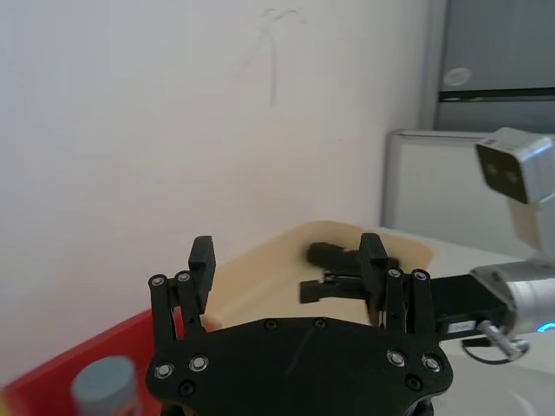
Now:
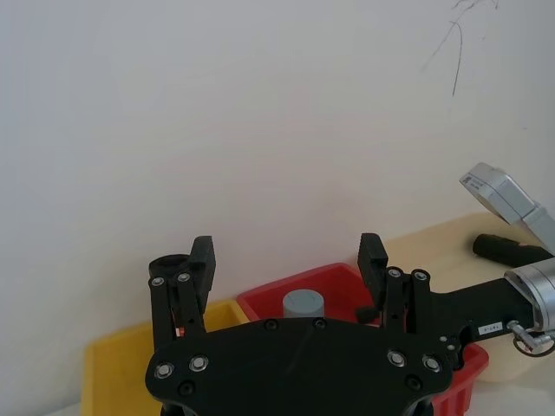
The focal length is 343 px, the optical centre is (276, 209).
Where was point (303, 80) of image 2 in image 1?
[75, 79]
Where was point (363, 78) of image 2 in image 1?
[166, 82]
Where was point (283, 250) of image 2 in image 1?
[76, 305]
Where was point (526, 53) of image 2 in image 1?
[334, 69]
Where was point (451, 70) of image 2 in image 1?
[267, 80]
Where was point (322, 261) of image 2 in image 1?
[138, 306]
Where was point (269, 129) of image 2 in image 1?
[27, 146]
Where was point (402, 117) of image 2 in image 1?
[220, 128]
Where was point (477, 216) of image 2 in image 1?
[311, 225]
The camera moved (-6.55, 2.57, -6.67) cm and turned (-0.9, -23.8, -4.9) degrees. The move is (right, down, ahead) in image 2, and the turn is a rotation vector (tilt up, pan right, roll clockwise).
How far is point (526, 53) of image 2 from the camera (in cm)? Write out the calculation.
Same point in image 1: (334, 69)
Lens distortion: small
Corrected for the turn = (334, 69) rotated by (0.9, 23.8, 4.9) degrees = (519, 49)
Shift in x = 519 - 526 = -7 px, too small to triangulate
Depth by eye ~ 59.8 cm
